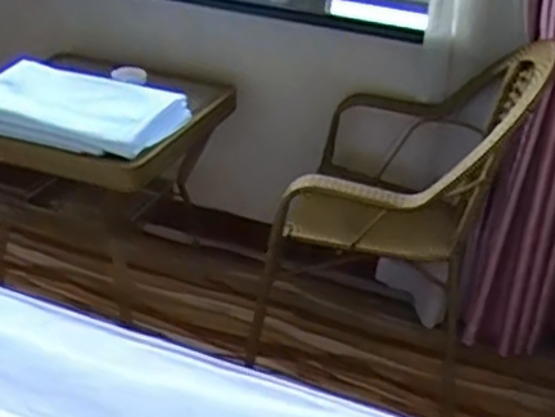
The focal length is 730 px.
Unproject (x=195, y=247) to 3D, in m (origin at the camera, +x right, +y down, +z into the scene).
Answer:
(-0.262, 0.126, 2.336)

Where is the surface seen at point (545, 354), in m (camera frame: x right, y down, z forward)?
(0.748, 0.407, 2.008)

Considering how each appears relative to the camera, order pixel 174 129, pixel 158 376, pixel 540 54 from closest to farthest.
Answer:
pixel 158 376 → pixel 540 54 → pixel 174 129

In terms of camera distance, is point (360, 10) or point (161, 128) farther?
point (360, 10)

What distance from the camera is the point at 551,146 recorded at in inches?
69.72

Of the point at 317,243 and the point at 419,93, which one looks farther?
the point at 419,93

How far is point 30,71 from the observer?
6.669 ft

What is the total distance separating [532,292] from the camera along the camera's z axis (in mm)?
1960

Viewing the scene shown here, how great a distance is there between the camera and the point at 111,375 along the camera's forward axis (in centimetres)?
109.8

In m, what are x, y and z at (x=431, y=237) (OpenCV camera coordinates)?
(0.362, 0.068, 1.702)

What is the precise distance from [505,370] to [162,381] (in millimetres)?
1276

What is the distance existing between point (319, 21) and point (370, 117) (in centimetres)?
41.6

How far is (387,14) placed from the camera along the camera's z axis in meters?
2.20

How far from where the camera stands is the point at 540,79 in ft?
4.95

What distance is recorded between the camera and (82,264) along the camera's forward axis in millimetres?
2189

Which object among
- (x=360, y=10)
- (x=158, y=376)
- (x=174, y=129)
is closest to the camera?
(x=158, y=376)

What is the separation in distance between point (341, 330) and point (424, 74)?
0.74 m

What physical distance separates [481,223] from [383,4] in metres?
0.76

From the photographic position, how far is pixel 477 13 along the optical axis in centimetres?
182.7

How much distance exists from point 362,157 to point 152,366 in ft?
3.58

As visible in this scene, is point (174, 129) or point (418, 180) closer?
point (174, 129)

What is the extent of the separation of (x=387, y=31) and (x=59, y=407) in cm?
145.5

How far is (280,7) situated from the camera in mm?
2279
